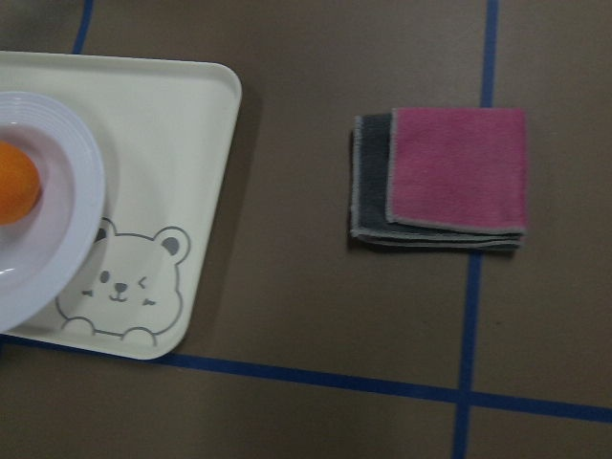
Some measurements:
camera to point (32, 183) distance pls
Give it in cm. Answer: 36.1 centimeters.
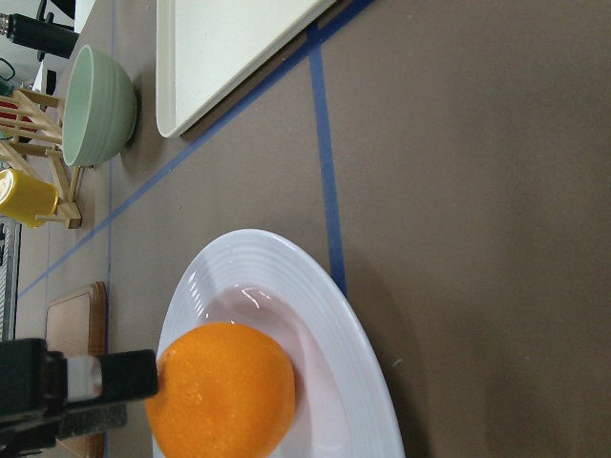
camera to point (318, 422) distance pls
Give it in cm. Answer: 21.9 centimeters.
